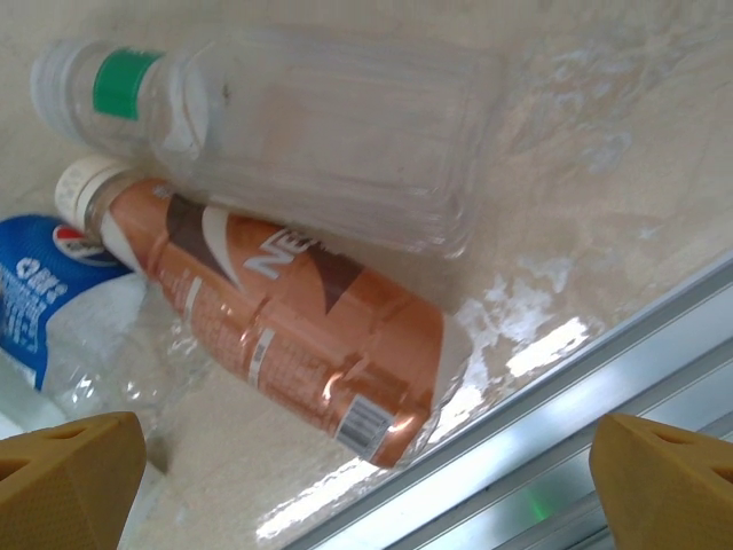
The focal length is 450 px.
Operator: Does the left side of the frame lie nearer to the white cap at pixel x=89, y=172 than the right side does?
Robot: yes
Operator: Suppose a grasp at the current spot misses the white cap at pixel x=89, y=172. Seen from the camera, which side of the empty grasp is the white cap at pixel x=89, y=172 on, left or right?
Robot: left
